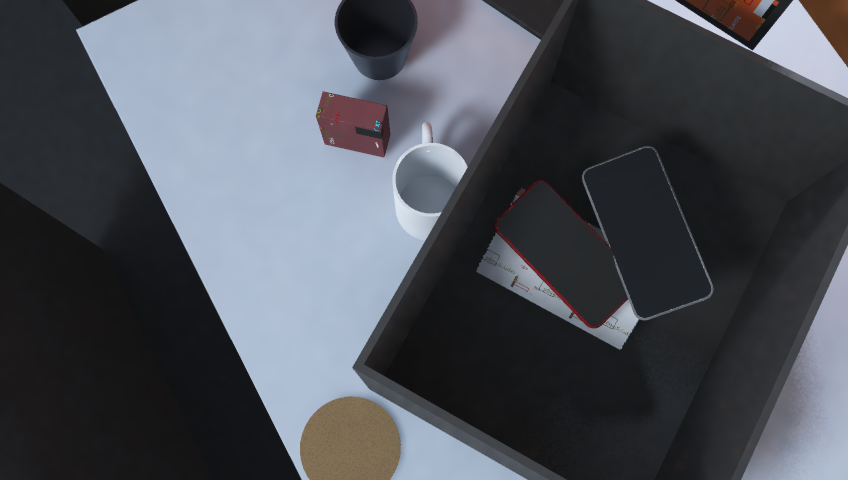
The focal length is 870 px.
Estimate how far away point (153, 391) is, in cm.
143.5
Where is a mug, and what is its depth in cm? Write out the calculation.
Position in the image: (425, 183)
Edge pixels: (399, 222), (443, 145)
Size in pixels = √((443 − 399)² + (222 − 145)²) = 89 px
Physical size ≈ 9.4 cm
Depth = focal length × physical size / size in pixels = 870 × 9.4 / 89 = 91.9 cm
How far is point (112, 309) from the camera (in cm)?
145.5
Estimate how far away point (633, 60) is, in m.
0.842
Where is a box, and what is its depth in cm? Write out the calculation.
Position in the image: (353, 124)
Edge pixels: (316, 116), (389, 132)
Size in pixels = √((389 − 316)² + (132 − 116)²) = 75 px
Physical size ≈ 7.6 cm
Depth = focal length × physical size / size in pixels = 870 × 7.6 / 75 = 88.2 cm
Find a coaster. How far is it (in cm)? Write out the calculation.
Position in the image: (350, 442)
Edge pixels: (301, 438), (399, 438)
Size in pixels = 399 − 301 = 98 px
Physical size ≈ 9.9 cm
Depth = focal length × physical size / size in pixels = 870 × 9.9 / 98 = 87.9 cm
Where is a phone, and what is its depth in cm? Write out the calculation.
Position in the image: (647, 233)
Edge pixels: (618, 157), (677, 309)
Size in pixels = √((677 − 618)² + (309 − 157)²) = 163 px
Physical size ≈ 15.7 cm
Depth = focal length × physical size / size in pixels = 870 × 15.7 / 163 = 83.8 cm
